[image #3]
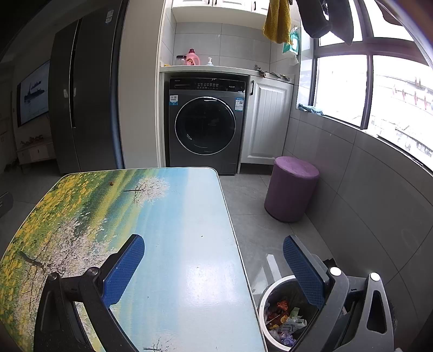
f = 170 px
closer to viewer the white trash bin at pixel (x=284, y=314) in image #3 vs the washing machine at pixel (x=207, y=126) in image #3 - the white trash bin
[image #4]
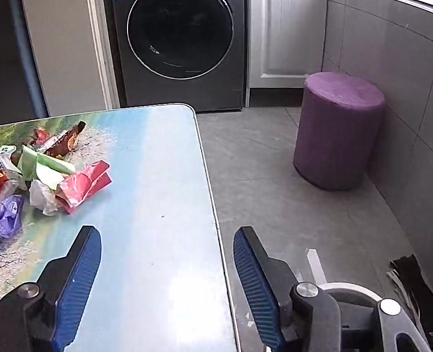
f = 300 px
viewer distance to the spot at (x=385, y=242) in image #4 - 0.866 m
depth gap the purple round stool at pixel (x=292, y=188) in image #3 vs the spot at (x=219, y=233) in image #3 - 0.584 m
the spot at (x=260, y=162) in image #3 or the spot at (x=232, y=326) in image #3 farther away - the spot at (x=260, y=162) in image #3
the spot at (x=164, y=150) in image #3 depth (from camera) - 1.379 m
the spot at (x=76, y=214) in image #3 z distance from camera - 0.294 m
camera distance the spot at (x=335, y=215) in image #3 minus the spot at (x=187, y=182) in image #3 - 0.334 m
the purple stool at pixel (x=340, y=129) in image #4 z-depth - 0.908 m
